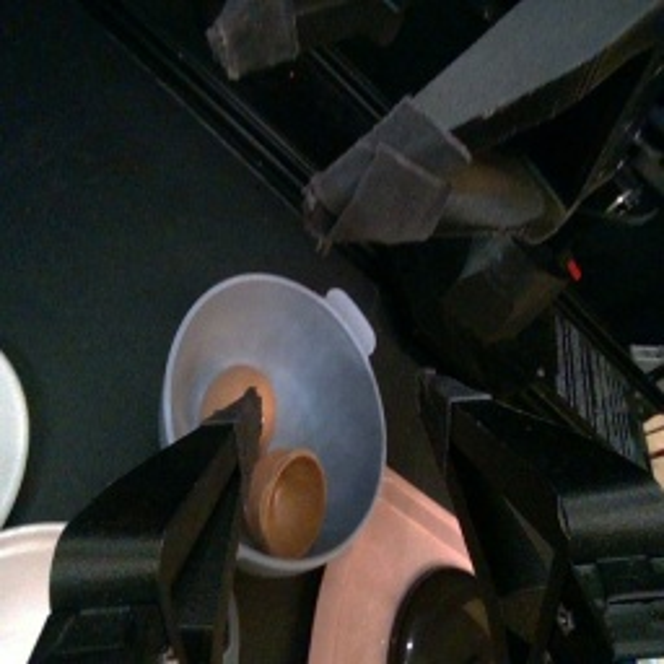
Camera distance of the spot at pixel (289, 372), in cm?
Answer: around 27.2 cm
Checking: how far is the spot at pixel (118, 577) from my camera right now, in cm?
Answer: around 6.9 cm
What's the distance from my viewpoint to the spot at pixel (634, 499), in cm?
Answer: around 7.2 cm
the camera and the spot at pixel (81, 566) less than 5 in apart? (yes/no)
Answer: yes
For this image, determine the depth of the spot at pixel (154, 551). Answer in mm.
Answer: around 69 mm
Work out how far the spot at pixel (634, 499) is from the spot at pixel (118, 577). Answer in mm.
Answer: around 91 mm
